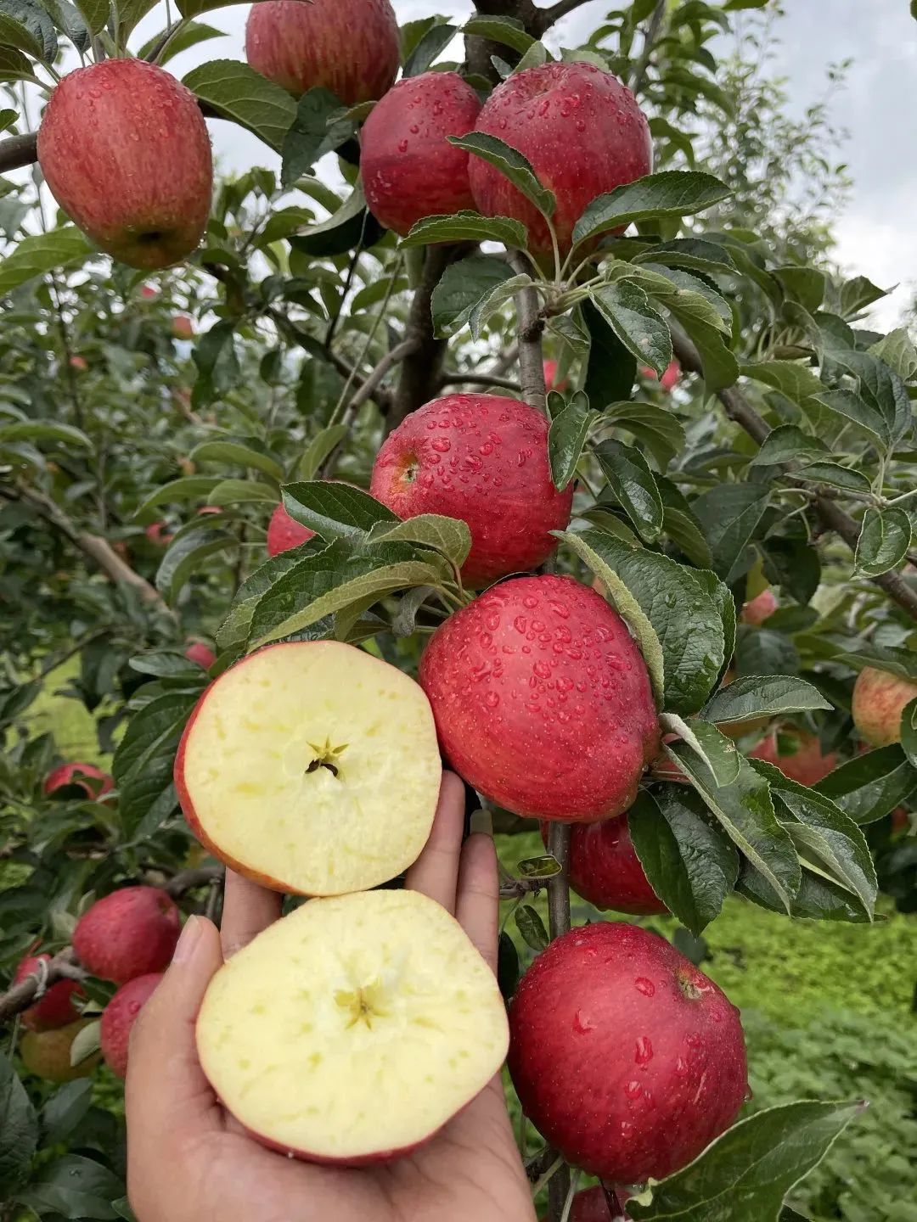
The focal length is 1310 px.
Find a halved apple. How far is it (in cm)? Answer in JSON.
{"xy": [353, 1028], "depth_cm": 34.9}
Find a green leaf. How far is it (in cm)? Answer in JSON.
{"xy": [335, 585], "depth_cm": 34.4}
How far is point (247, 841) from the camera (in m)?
0.361
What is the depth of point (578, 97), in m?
0.394
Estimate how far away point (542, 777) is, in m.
0.345
